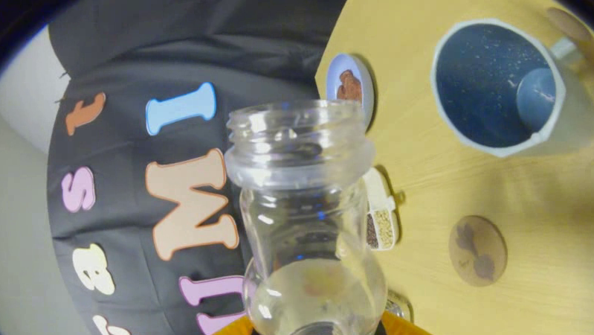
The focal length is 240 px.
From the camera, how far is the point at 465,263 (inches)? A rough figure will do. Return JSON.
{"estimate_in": 8}

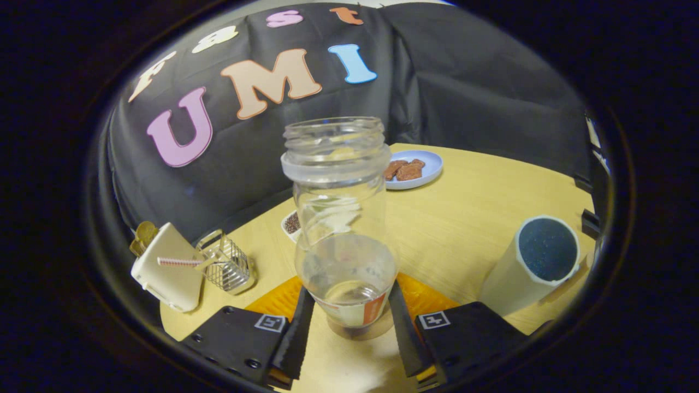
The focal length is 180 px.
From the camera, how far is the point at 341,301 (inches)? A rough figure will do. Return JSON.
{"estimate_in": 3}

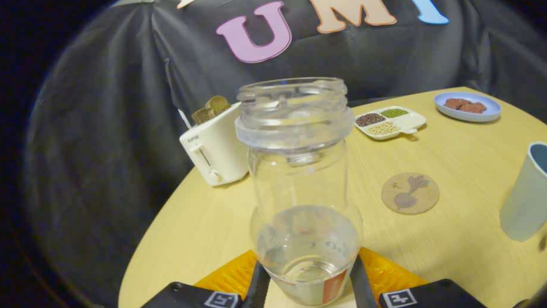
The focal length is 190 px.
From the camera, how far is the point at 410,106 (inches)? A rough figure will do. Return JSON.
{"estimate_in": 17}

